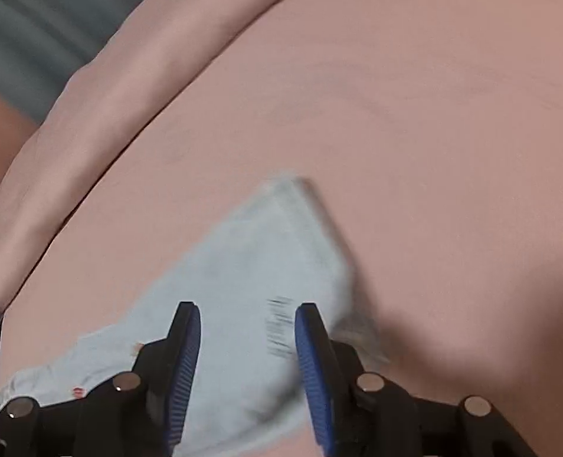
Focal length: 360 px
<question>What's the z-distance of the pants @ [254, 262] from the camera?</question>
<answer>roughly 216 mm</answer>
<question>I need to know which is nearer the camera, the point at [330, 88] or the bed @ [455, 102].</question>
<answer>the bed @ [455, 102]</answer>
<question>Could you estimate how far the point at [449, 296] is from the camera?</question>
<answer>roughly 158 mm</answer>
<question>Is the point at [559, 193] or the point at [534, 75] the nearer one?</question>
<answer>the point at [559, 193]</answer>
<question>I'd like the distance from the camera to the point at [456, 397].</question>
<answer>roughly 132 mm</answer>
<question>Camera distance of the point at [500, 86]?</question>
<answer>roughly 189 mm</answer>
